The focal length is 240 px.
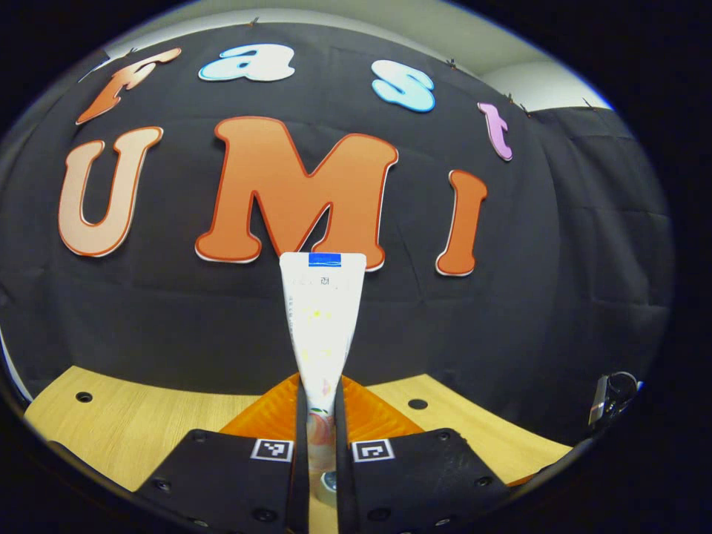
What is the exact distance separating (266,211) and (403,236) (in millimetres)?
327

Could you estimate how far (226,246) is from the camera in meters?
0.403

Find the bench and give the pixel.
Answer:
[127, 423]

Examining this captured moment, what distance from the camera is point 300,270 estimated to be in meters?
0.149

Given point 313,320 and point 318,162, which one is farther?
point 318,162

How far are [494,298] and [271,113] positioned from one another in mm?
960

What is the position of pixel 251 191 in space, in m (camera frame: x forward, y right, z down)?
(0.402, -0.196, -0.167)

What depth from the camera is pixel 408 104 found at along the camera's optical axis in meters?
0.497

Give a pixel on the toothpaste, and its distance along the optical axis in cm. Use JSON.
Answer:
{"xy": [321, 320], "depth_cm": 14.1}

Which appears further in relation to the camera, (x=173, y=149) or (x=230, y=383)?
(x=230, y=383)

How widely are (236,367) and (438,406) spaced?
56.2 centimetres

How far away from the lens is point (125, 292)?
31.5cm

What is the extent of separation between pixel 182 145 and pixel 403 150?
20.15 inches

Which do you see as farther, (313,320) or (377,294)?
(377,294)

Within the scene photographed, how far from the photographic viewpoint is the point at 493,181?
2.316ft

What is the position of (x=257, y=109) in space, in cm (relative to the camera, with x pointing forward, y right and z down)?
(36.8, -19.0, -38.7)

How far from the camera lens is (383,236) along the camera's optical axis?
0.546m

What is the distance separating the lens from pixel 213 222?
38.3 cm

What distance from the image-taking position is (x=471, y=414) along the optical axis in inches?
19.49
